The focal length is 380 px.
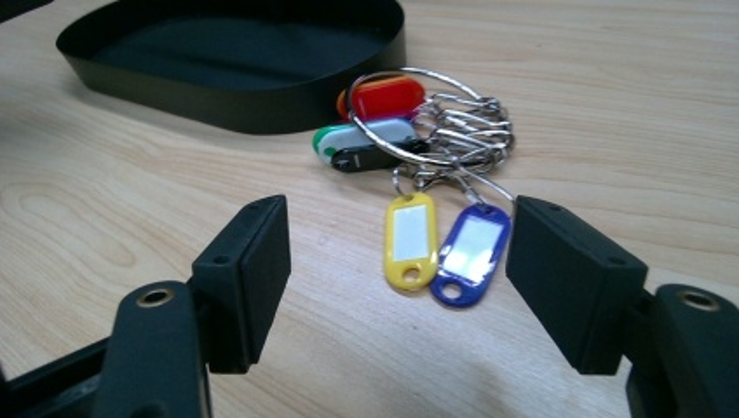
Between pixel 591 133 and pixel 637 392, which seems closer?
pixel 637 392

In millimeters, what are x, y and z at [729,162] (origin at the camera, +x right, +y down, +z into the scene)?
(161, -21, 169)

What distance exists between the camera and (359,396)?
0.119 metres

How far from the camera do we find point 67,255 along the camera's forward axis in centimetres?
17.6

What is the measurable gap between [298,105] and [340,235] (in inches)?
3.34

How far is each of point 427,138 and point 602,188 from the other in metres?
0.081

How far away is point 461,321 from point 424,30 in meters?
0.247

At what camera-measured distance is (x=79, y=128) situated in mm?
254

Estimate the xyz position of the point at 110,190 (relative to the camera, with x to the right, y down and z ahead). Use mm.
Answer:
(-140, -10, 205)

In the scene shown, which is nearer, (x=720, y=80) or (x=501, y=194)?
(x=501, y=194)

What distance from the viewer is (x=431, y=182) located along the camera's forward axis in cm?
17.6

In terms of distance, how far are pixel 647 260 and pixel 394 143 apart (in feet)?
0.359

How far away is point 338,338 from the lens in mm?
133

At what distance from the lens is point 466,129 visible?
19.2 centimetres

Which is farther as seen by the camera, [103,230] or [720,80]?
[720,80]

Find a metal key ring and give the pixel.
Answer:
[427, 114]

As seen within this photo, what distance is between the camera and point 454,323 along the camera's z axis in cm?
13.2

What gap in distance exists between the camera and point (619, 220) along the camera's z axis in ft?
0.505
